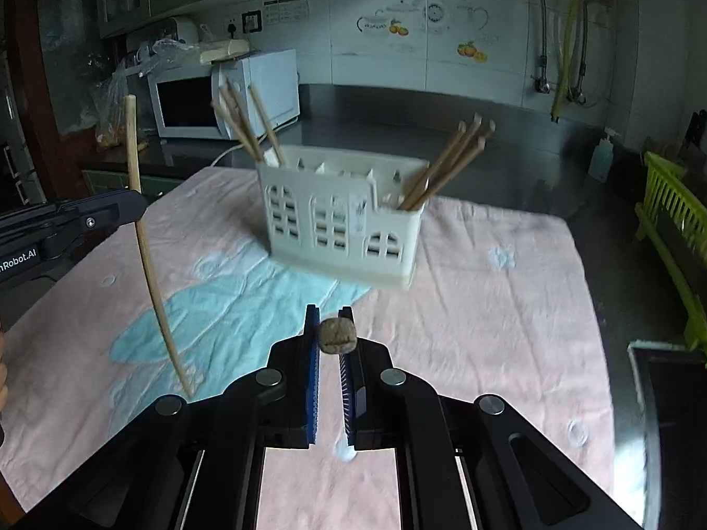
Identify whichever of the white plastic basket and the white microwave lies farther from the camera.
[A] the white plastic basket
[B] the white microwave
B

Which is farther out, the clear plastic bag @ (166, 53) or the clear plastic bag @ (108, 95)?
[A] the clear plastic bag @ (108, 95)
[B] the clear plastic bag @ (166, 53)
A

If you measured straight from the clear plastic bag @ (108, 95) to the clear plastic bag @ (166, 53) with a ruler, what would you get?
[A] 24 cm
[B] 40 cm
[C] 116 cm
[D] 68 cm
B

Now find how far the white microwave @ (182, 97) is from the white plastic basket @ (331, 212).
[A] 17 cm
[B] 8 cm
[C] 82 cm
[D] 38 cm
C

